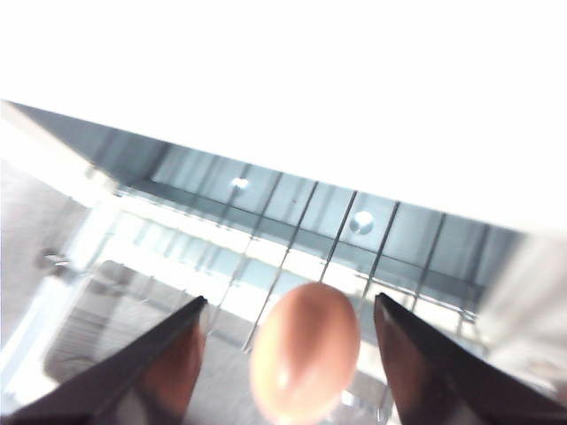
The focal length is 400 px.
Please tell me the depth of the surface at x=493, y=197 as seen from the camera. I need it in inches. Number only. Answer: 2.6
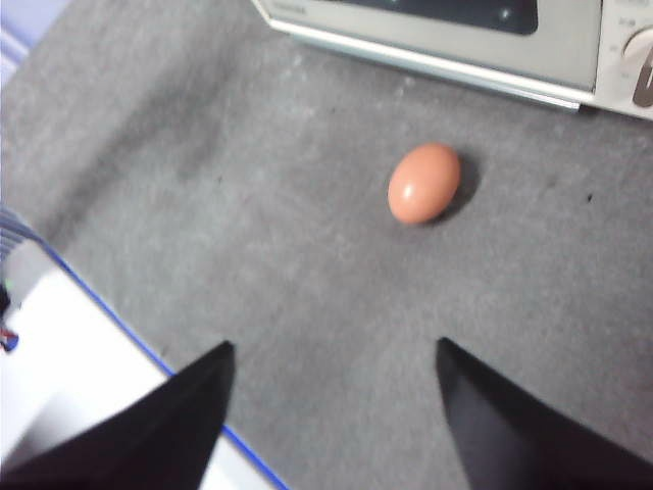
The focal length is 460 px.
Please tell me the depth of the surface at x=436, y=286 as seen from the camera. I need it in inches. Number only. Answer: 12.1
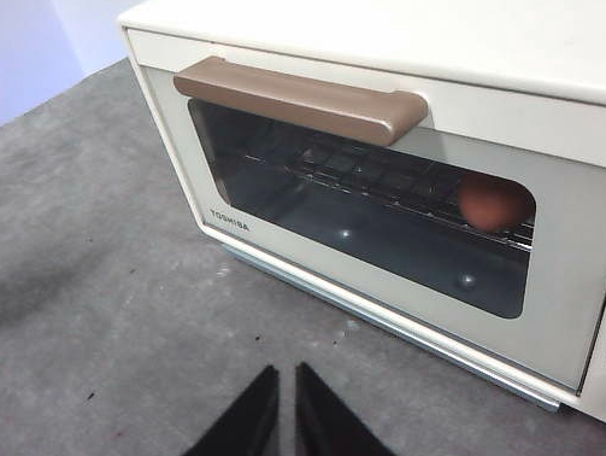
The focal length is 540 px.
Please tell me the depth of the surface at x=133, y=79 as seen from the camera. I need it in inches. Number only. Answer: 30.7
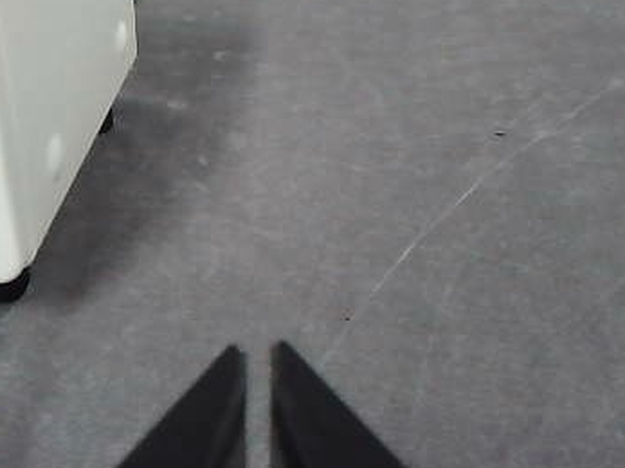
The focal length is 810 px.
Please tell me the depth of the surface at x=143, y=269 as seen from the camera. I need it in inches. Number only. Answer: 13.4
